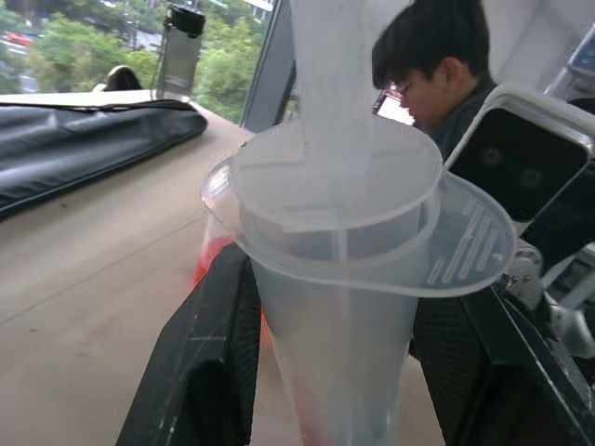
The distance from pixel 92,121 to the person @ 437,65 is 70.6 centimeters.
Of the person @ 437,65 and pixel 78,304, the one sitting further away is the person @ 437,65.
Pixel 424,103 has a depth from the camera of 88.5 centimeters.
